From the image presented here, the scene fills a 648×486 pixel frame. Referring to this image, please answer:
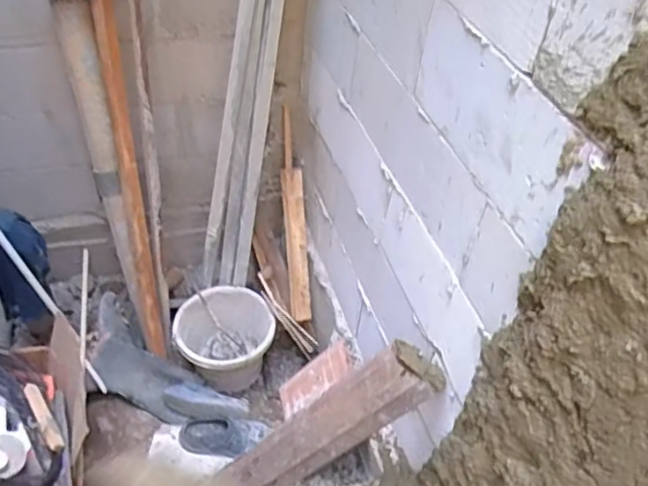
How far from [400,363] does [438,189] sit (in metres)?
0.33

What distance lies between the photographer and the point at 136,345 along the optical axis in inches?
69.08

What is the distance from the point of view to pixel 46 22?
1470mm

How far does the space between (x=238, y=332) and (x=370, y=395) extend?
2.371ft

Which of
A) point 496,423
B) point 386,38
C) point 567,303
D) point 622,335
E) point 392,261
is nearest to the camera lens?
point 622,335

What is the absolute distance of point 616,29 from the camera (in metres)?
0.66

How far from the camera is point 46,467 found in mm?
1296

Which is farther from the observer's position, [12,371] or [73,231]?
[73,231]

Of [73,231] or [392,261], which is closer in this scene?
[392,261]

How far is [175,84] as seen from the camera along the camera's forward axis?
5.495 ft

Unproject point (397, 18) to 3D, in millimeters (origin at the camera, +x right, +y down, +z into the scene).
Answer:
(138, -424, 1142)

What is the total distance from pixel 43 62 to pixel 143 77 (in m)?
0.36

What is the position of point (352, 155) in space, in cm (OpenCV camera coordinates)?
(6.9, -21.3, 146.7)

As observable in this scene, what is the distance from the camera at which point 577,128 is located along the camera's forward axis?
0.74 meters

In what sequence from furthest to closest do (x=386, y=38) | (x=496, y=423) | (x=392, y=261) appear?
(x=392, y=261) → (x=386, y=38) → (x=496, y=423)

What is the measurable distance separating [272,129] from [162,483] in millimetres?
1052

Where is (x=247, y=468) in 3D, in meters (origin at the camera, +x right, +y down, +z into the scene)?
(-0.177, 0.524, 1.389)

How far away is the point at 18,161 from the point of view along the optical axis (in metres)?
1.73

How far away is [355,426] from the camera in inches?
48.30

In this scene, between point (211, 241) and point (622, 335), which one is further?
point (211, 241)

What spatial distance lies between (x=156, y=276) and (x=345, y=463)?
727 millimetres

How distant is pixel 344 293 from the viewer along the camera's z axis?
168.7 centimetres

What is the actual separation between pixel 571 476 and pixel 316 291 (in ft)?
3.76
